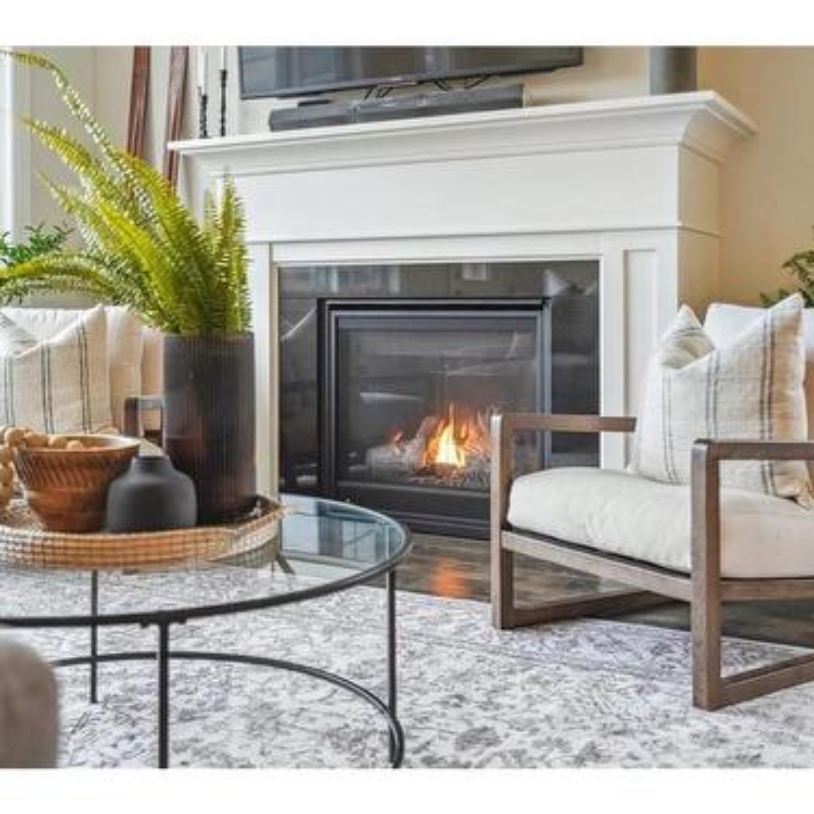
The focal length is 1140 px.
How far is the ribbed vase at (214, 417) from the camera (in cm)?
193.2
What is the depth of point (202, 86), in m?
4.383
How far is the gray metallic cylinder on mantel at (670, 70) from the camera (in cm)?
353.9
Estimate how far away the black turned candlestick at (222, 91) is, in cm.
445.3
